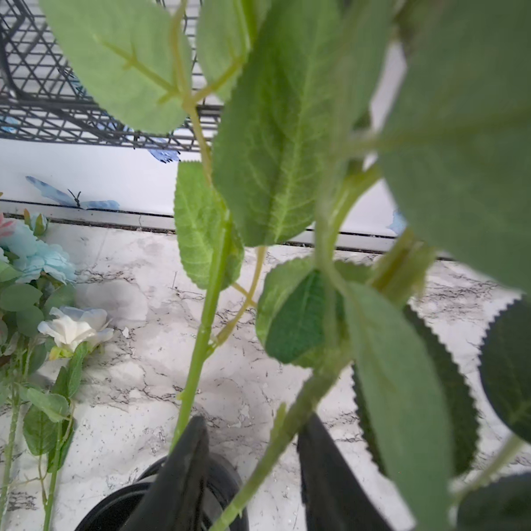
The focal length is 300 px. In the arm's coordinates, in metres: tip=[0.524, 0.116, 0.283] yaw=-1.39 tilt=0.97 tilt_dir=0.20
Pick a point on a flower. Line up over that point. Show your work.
Flower: at (77, 327)
Where the gripper would land: (253, 437)
Offset right in the image ≈ -0.200 m
Offset up in the image ≈ 0.100 m
Image right, in the arm's axes = (cos(yaw), sin(yaw)) = (cos(-1.39), sin(-1.39)) = (0.180, -0.984)
Image up, in the arm's axes = (-sin(yaw), cos(yaw)) = (0.984, 0.180)
Move = offset right × image right + offset up × image up = -0.200 × (0.180, -0.984) + 0.100 × (0.984, 0.180) = (0.062, 0.215) m
Goal = tip + move = (0.524, 0.116) + (0.062, 0.215) = (0.586, 0.331) m
Length of the move = √(0.062² + 0.215²) = 0.224 m
Lined up before moving (within 0.02 m)? 0.224 ≥ 0.02, so no
